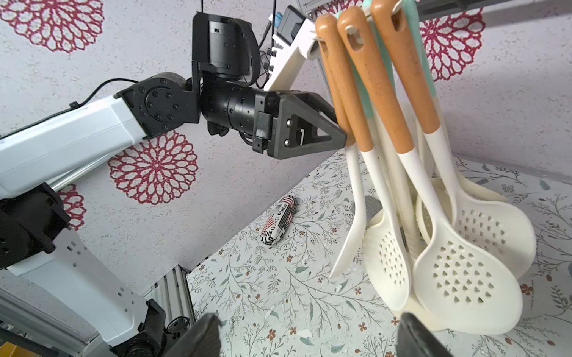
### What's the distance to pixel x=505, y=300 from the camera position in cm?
Approximately 23.2cm.

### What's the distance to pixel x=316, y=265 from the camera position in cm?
Approximately 56.2cm.

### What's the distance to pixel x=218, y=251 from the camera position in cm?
Approximately 77.7cm.

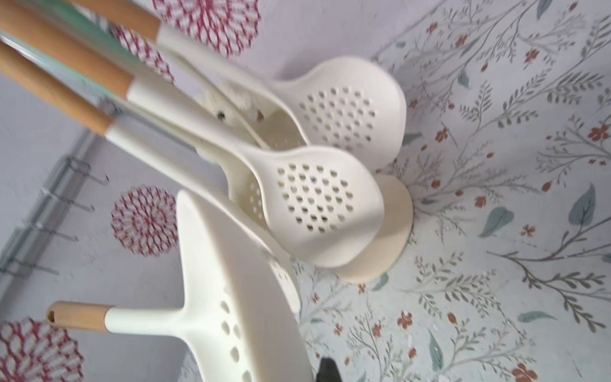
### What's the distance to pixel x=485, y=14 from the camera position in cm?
Approximately 39.4cm.

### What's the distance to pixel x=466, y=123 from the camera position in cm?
Approximately 34.8cm.

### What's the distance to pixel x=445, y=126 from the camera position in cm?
Approximately 37.1cm.

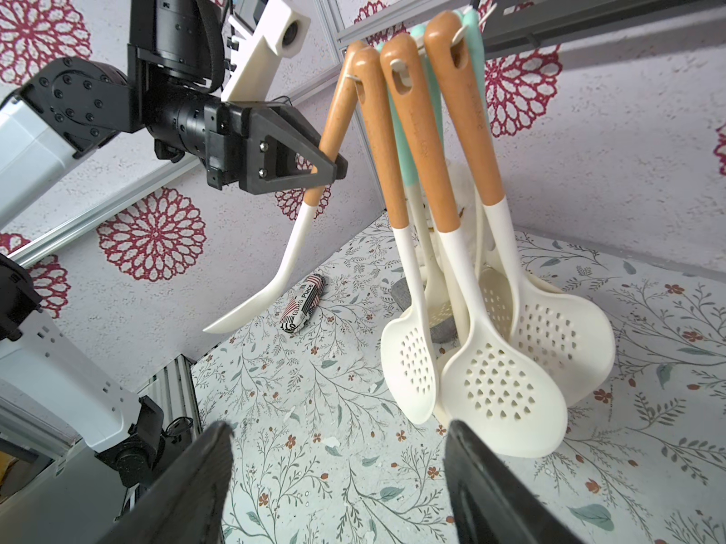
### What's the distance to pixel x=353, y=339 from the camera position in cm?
Approximately 59.6cm.

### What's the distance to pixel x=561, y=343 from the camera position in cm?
Approximately 33.8cm.

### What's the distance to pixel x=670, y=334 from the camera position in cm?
Approximately 42.1cm.

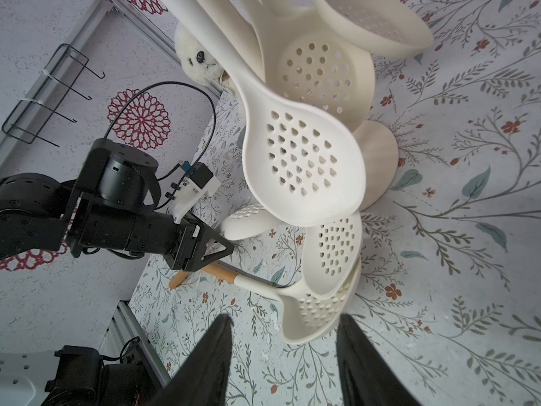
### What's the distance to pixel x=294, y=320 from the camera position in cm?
Approximately 24.3cm.

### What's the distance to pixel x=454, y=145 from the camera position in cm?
Approximately 22.8cm.

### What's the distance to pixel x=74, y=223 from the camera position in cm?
Approximately 25.9cm.

